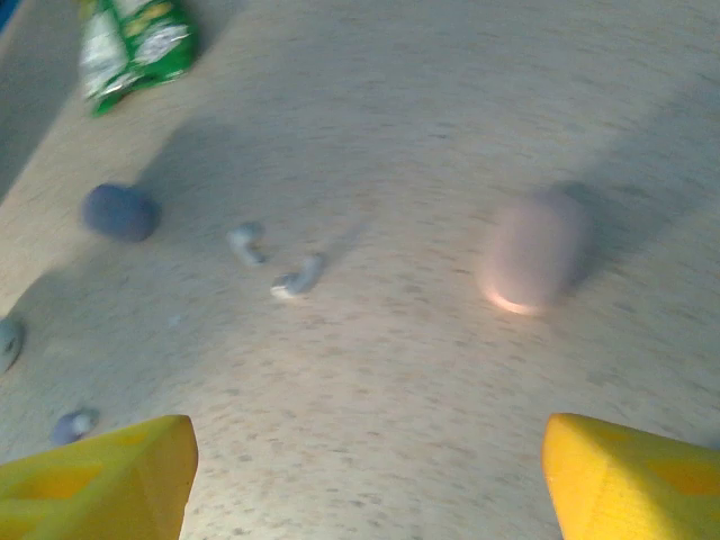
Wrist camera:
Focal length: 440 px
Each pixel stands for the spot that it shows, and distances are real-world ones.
| distance the spot at pixel (180,164) to the spot at pixel (350,80) | 15 centimeters. |
| measured distance the spot at pixel (8,187) to the spot at pixel (78,387) | 25 centimeters. |
| proximity winner the spot at pixel (78,387) vs the spot at pixel (523,398) | The spot at pixel (523,398). |
| range offset the spot at pixel (8,187) behind the spot at pixel (350,80) | 12 centimeters. |
